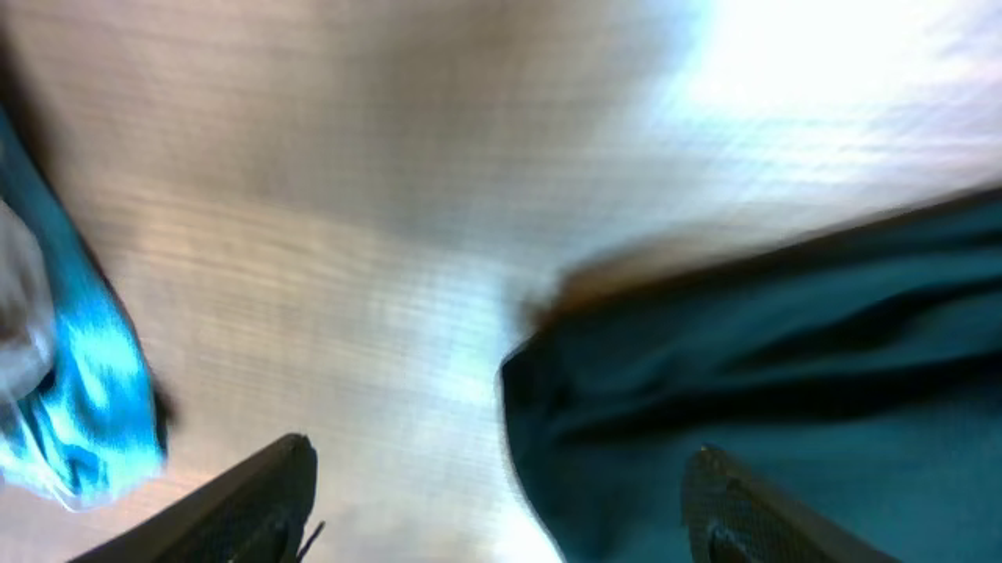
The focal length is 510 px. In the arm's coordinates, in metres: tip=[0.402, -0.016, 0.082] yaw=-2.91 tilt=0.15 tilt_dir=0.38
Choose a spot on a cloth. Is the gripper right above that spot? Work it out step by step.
Cloth: at (808, 357)
Going straight down, the gripper lands at: (540, 263)
Offset right in the picture ~ 0.093 m
Offset up in the picture ~ -0.027 m
Picture right, in the arm's axes = (cos(yaw), sin(yaw)) = (cos(-2.91), sin(-2.91)) = (-0.973, -0.230)
Picture up, in the arm's axes = (-sin(yaw), cos(yaw)) = (0.230, -0.973)
Move = offset right * picture right + offset up * picture up = 0.093 * (-0.973, -0.230) + (-0.027) * (0.230, -0.973) = (-0.097, 0.005) m
Goal = tip + move = (0.402, -0.016) + (-0.097, 0.005) = (0.305, -0.011) m
Distance to move = sqrt((-0.097)**2 + 0.005**2) = 0.097 m
Lined up (within 0.02 m)? 0.097 >= 0.02, so no
